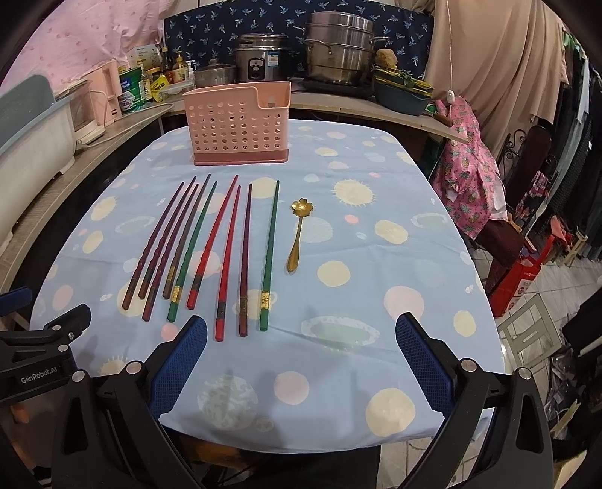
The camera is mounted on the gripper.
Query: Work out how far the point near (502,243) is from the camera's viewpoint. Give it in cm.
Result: Around 71.5 cm
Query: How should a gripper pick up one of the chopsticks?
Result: Close the jaws gently across its thin shaft near the middle, taking care not to disturb the ones beside it.
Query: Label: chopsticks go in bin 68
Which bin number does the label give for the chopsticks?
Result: Bin 68
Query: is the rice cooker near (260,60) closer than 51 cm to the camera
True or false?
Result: False
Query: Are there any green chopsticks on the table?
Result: Yes, there are.
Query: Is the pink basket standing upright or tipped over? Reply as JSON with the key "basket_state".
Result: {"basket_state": "upright"}
